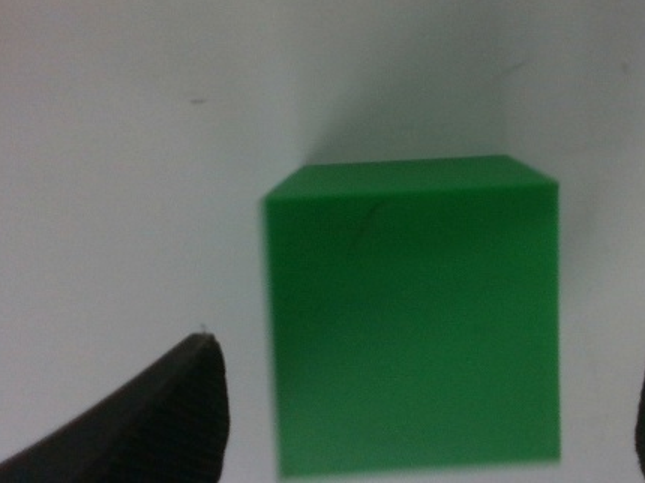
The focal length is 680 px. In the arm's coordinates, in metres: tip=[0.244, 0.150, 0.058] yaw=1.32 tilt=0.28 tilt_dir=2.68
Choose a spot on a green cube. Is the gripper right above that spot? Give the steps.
Green cube: pixel (413, 324)
Spot straight below the gripper: (426, 399)
Gap right in the image: about -0.002 m
Gap up in the image: about 0.013 m
Image right, in the arm's axes = (cos(yaw), sin(yaw)) = (cos(1.32), sin(1.32)) = (0.248, 0.969)
Image up, in the arm's axes = (-sin(yaw), cos(yaw)) = (-0.969, 0.248)
Move = gap right * image right + gap up * image up = -0.002 * (0.248, 0.969) + 0.013 * (-0.969, 0.248) = (-0.013, 0.001) m
New position = tip + move = (0.244, 0.150) + (-0.013, 0.001) = (0.231, 0.151) m
Distance to move = sqrt((-0.013)^2 + 0.001^2) = 0.013 m
Lined up (within 0.02 m)? 0.013 < 0.02, so yes
